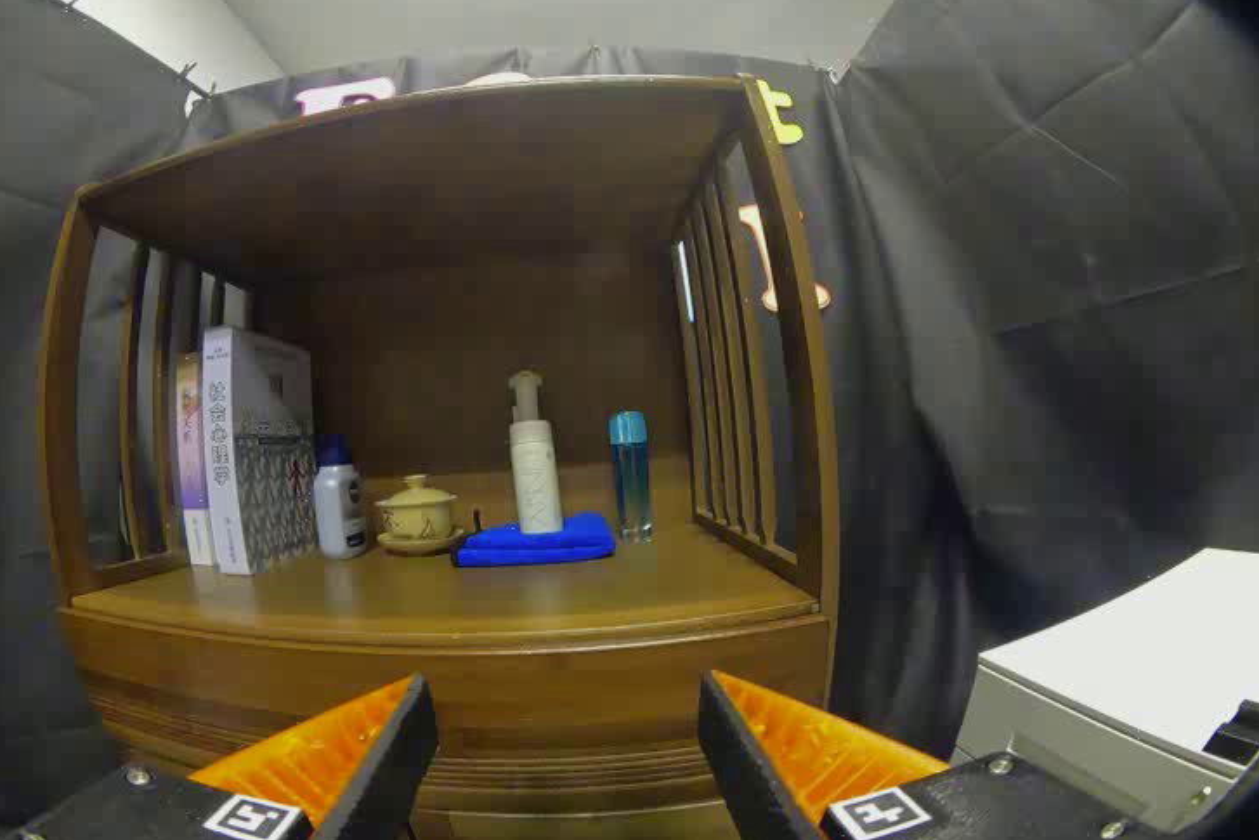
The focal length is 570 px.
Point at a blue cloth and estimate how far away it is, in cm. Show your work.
Location: (503, 547)
Opposite edges: (455, 557), (613, 531)
Size in the image = sqrt((613 - 455)**2 + (557 - 531)**2) = 160 px
True size ~ 13.9 cm
Distance from the camera = focal length * true size / size in the image = 570 * 13.9 / 160 = 49.5 cm
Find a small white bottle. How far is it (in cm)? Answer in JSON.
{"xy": [342, 526], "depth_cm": 52.4}
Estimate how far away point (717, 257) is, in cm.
43.7
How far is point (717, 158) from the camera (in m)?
0.396
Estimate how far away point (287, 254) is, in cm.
54.7
